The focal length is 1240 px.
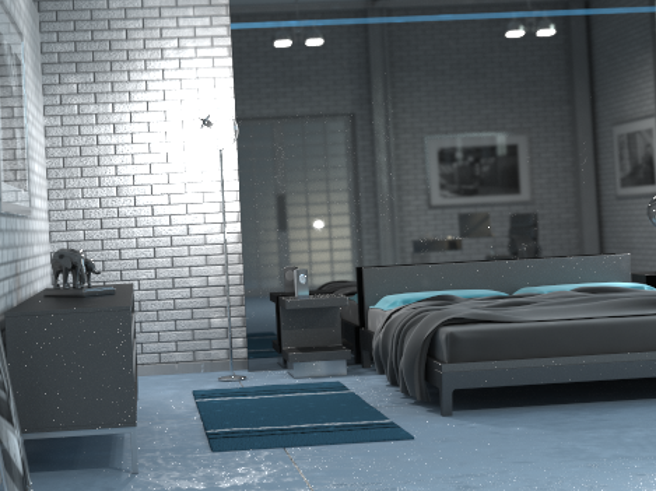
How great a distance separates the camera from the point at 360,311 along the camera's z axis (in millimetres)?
8494

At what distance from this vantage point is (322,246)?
27.7 ft

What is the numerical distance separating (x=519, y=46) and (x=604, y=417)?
3.43 metres

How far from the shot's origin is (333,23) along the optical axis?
27.7ft

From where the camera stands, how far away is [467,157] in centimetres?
860

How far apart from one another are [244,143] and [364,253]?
111cm

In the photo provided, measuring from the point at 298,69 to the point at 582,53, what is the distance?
6.49 ft

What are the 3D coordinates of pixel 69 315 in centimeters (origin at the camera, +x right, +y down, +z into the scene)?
(-105, 28, 498)

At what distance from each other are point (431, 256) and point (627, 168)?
4.93 ft

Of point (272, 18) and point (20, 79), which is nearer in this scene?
point (20, 79)

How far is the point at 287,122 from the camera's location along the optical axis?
841 centimetres

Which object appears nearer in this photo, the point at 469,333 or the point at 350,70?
the point at 469,333

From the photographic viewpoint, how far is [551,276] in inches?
336

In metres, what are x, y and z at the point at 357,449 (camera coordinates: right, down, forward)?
(0.12, 0.87, 5.40)

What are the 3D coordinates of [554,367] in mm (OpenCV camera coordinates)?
(1104, 593, 6242)

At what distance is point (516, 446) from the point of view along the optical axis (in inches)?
210

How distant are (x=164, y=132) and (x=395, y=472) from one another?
13.6 ft

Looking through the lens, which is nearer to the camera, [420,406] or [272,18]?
[420,406]

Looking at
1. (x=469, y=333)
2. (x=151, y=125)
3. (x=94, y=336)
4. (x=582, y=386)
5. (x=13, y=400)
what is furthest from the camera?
(x=151, y=125)

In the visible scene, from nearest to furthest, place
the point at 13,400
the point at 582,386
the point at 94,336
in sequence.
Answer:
1. the point at 13,400
2. the point at 94,336
3. the point at 582,386

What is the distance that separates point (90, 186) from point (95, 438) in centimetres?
281

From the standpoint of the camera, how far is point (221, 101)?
27.9ft

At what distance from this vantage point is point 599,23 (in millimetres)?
8731
